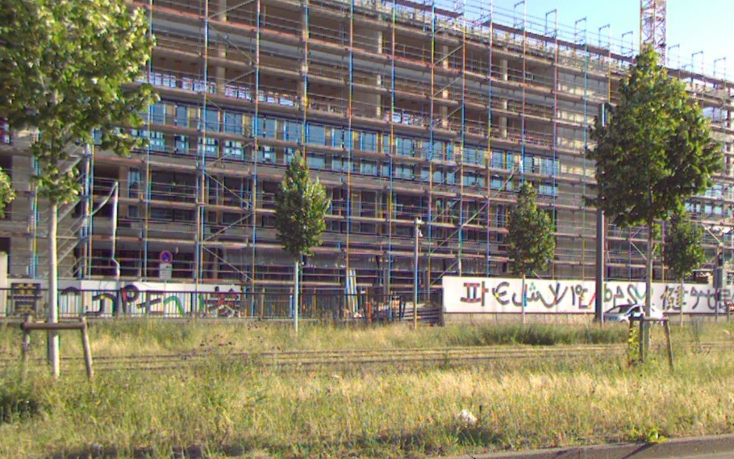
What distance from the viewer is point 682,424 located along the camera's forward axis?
7448 millimetres

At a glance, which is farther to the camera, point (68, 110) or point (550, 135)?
point (550, 135)

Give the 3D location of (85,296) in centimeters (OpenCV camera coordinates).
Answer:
(-1363, 317, 3912)

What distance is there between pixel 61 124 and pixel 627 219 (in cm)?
972

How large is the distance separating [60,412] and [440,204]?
158 feet

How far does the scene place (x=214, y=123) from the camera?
4752 centimetres

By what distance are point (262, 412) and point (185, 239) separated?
37.8 m

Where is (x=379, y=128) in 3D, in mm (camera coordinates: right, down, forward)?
(855, -6263, 52191)

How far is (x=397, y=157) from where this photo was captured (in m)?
53.4

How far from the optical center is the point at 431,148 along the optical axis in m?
55.7

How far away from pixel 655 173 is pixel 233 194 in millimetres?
35492

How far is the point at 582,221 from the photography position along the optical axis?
62464mm

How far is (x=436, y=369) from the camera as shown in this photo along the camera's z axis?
1348 cm

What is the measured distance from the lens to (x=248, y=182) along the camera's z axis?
48146 millimetres

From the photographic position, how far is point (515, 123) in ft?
213

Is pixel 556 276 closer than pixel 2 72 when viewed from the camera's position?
No

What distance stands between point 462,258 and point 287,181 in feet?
98.4

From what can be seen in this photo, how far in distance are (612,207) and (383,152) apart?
3782 cm

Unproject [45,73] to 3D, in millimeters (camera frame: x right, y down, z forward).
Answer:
(-3574, -1657, 9135)

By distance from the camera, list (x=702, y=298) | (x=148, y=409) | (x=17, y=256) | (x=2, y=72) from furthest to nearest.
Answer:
(x=702, y=298) → (x=17, y=256) → (x=2, y=72) → (x=148, y=409)

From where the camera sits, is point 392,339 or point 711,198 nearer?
point 392,339

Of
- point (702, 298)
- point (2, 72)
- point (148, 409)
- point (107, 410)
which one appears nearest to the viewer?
point (148, 409)

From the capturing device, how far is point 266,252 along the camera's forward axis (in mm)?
48518
